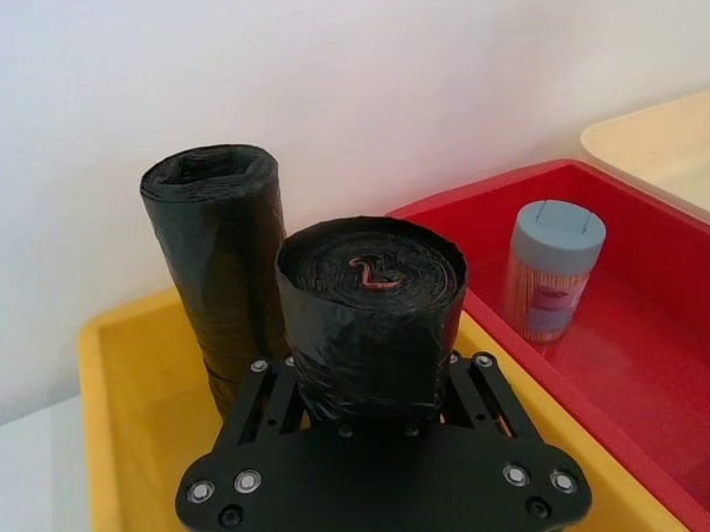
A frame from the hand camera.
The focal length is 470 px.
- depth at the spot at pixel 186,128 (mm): 236
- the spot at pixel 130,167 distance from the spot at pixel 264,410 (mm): 154
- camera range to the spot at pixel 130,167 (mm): 230
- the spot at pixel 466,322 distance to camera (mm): 232
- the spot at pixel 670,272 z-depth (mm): 312
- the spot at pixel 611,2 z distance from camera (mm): 355
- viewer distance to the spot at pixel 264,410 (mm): 141
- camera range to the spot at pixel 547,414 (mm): 178
